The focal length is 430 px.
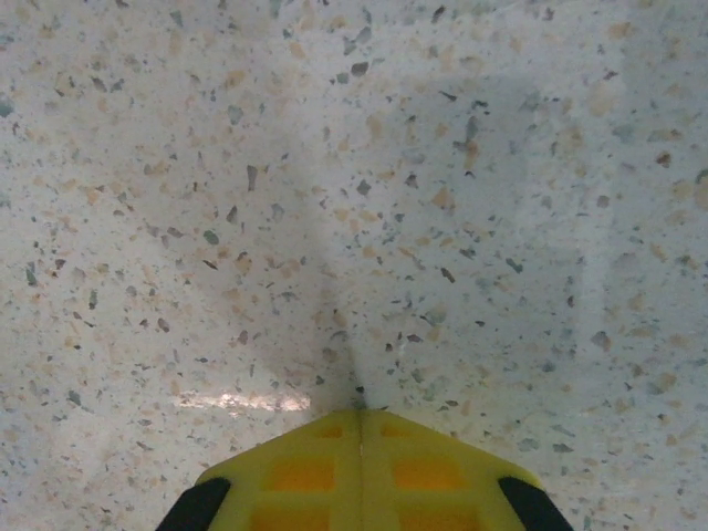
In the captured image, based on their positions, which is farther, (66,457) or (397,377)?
(66,457)

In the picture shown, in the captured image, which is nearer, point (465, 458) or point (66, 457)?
point (465, 458)

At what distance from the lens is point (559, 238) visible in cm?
7.6

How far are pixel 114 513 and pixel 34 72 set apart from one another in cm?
11.0

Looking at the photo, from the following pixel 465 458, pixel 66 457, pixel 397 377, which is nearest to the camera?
pixel 465 458

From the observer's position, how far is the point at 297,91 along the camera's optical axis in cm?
7.7

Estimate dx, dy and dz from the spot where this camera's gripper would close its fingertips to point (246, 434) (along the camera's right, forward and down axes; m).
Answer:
(-0.027, 0.008, 0.004)

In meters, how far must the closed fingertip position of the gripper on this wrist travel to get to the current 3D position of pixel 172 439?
0.049

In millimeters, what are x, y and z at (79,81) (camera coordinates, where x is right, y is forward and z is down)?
(-55, 84, -37)

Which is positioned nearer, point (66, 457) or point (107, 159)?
point (107, 159)

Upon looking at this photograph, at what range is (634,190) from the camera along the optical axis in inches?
2.83

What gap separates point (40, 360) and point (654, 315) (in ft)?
0.445

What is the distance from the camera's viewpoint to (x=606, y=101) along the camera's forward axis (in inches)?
2.72

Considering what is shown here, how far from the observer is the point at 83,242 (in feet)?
0.310

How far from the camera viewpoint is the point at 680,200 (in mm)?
71

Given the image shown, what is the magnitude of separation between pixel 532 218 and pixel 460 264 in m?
0.015

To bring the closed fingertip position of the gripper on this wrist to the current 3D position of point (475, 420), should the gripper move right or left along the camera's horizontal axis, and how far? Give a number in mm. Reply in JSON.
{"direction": "right", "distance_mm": 23}

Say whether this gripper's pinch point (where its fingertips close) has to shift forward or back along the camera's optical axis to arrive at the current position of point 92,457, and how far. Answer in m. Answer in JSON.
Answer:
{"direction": "forward", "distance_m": 0.019}

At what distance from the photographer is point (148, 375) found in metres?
0.101

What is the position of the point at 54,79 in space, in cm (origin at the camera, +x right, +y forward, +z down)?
(-6.0, 8.5, -3.8)

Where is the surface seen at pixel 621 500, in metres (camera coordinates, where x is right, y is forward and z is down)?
(0.054, 0.088, 0.047)

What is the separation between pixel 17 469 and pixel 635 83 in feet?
0.557

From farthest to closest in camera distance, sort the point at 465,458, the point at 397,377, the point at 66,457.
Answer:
the point at 66,457 → the point at 397,377 → the point at 465,458

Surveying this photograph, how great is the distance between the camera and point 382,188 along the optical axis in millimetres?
79

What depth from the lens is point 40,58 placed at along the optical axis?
85 mm

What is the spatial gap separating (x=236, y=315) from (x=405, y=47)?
61mm
